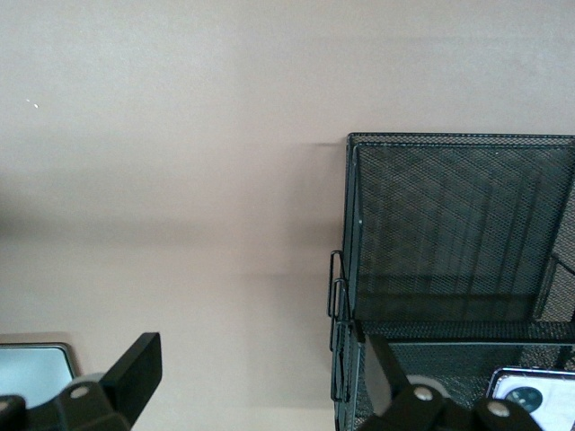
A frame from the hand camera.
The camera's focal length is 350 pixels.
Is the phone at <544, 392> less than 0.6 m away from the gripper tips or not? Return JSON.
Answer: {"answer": true}
